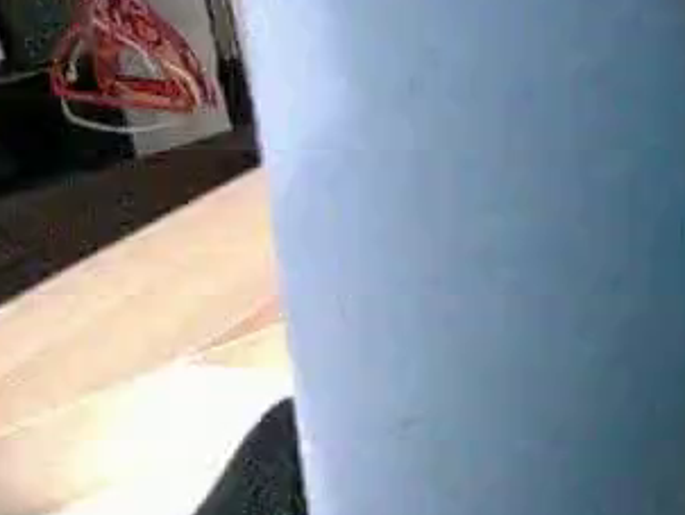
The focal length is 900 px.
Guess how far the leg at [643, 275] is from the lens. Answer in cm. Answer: approximately 4.2 centimetres
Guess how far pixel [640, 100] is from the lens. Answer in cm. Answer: approximately 3.8 centimetres
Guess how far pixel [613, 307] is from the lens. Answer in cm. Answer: approximately 4.3 centimetres
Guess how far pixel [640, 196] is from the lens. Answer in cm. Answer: approximately 4.0 centimetres
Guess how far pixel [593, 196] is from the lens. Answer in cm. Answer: approximately 4.1 centimetres
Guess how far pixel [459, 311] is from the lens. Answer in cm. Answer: approximately 4.7 centimetres
